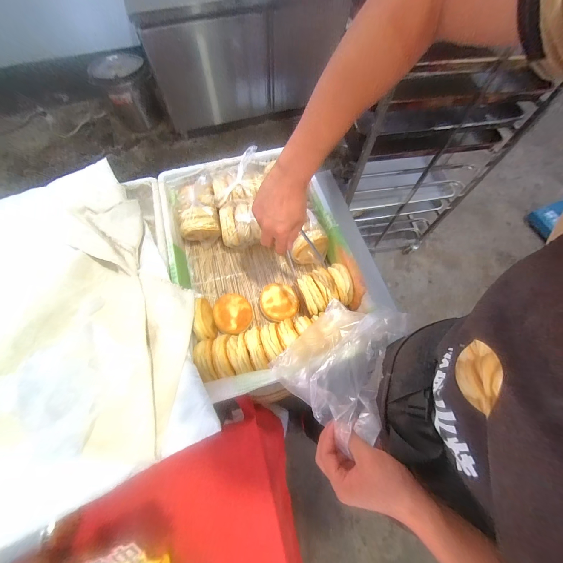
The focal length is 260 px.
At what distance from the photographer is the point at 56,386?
1.357 ft

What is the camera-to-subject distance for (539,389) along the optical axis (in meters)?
0.209

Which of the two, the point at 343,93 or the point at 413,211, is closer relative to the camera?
the point at 343,93

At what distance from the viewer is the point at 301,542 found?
110.5cm

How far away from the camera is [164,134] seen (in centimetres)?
206.2

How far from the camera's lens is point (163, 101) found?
77.61 inches

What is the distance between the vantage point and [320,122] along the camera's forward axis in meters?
0.348

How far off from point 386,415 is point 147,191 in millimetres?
765

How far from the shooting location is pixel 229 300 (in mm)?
631

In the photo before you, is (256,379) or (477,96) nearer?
(256,379)

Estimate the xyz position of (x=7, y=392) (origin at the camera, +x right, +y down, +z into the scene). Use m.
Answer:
(-0.432, 0.175, 0.405)

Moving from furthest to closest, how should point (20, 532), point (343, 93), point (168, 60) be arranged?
point (168, 60) > point (20, 532) > point (343, 93)

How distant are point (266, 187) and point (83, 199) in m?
0.490

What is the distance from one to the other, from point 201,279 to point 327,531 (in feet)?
4.274

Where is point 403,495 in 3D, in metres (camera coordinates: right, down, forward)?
(0.140, 0.245, 0.293)

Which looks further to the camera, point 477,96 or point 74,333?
point 477,96

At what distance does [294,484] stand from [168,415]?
3.786ft

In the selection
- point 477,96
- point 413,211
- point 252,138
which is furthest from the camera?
point 252,138

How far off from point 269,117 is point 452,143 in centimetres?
165.7

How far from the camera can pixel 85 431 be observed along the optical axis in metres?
0.390

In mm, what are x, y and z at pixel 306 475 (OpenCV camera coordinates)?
(127, 975, 1289)

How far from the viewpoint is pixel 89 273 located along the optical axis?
56.4 centimetres

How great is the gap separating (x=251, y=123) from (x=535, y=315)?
7.960ft
